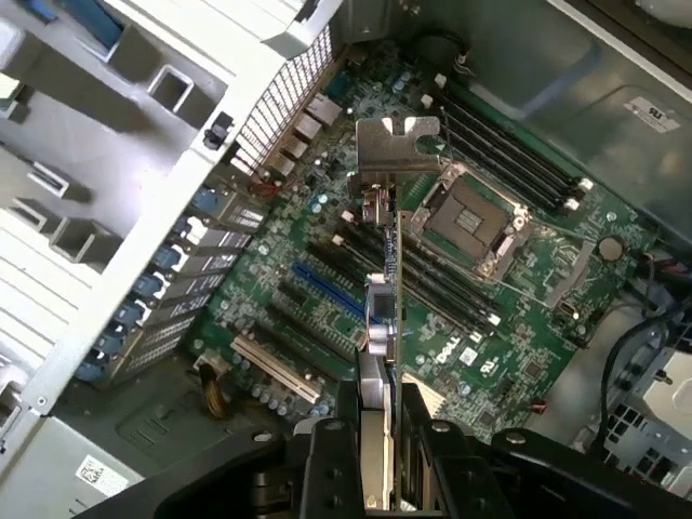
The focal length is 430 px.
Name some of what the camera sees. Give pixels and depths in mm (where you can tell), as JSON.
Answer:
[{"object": "empty CPU socket", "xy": [468, 221], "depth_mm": 359}, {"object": "gpu", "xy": [386, 277]}, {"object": "silver bracket", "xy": [397, 152]}, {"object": "motherboard", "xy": [508, 323], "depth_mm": 362}]

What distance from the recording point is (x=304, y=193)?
0.363 metres

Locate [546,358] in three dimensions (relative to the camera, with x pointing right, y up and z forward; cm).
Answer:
(17.3, -8.1, 36.4)

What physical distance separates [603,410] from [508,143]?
23.1 centimetres

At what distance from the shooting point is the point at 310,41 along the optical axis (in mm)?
226

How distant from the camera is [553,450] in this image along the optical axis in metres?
0.096

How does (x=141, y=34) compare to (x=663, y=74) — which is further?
(x=141, y=34)

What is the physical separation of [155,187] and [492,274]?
0.304 m

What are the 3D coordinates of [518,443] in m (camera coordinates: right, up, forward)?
(0.041, -0.042, 0.099)

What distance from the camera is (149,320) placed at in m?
0.264

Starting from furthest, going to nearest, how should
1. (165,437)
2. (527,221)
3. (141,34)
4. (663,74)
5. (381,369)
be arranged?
(141,34), (527,221), (165,437), (663,74), (381,369)

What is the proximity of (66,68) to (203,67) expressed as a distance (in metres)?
0.123

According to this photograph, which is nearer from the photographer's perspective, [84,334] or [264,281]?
[84,334]

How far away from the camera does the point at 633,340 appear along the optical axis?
1.209ft

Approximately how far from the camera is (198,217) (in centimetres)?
25.6

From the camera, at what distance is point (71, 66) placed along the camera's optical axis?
0.953 feet

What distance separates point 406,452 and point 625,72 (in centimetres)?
24.4

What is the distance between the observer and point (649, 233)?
35.8 centimetres
